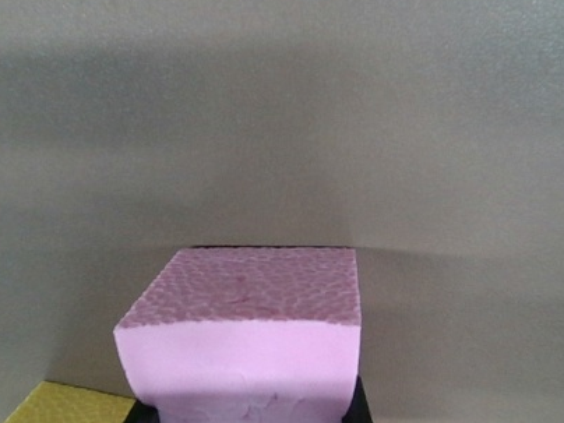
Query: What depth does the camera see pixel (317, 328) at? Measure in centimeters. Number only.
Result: 12.2
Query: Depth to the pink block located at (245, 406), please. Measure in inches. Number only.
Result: 5.1
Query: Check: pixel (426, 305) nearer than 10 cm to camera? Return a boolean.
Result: false
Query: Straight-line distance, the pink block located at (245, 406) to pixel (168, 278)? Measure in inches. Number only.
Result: 1.8
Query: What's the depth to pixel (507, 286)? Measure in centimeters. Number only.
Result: 17.8
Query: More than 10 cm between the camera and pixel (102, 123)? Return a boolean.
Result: true
